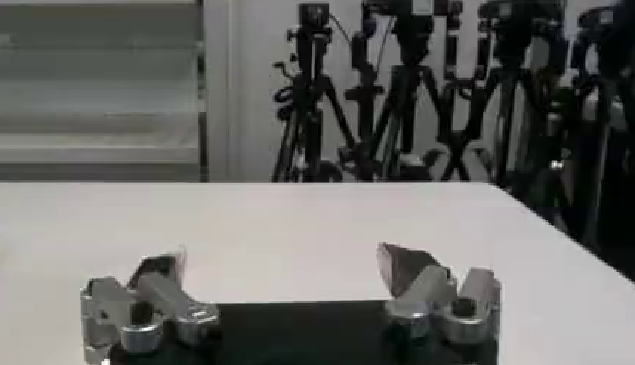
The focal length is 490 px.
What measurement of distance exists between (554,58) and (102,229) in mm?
1091

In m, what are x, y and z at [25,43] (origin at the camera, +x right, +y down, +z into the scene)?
(-0.878, -0.417, 1.377)

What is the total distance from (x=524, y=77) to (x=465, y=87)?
0.173 meters

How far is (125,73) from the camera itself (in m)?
1.431

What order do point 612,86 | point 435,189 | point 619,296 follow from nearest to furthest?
point 619,296 < point 435,189 < point 612,86

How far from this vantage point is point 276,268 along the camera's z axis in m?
0.462

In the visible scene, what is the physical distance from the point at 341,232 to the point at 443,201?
177mm

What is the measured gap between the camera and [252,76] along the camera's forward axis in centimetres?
165.3

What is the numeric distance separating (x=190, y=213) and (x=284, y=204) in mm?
119

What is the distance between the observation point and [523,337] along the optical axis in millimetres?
374

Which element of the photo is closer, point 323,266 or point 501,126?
point 323,266

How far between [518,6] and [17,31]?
4.608 ft

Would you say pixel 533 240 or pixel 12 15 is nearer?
pixel 533 240

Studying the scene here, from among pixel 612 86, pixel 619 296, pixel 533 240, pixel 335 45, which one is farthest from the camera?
pixel 335 45

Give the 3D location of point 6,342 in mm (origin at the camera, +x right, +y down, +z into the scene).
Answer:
(-224, 115, 338)

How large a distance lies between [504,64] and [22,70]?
138.8 centimetres

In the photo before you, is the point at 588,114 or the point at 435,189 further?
the point at 588,114

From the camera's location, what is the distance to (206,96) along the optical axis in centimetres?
100.8

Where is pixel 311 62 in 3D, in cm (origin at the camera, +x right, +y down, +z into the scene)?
(-1.7, -28.4, 115.2)

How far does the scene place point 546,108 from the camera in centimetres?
126.0

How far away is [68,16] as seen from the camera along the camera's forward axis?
53.95 inches

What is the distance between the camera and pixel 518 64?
4.280ft

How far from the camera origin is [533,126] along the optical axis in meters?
1.305
